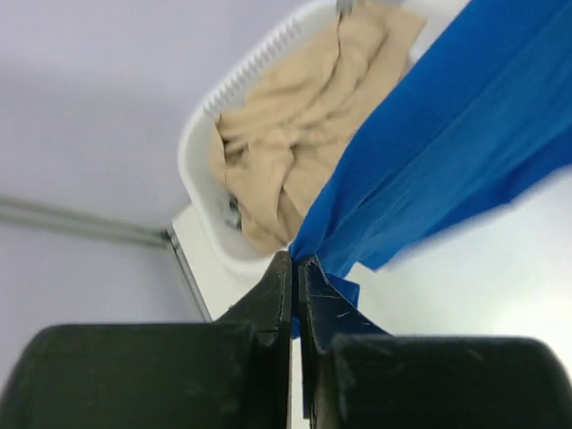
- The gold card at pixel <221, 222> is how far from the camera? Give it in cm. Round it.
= can't see any gold card
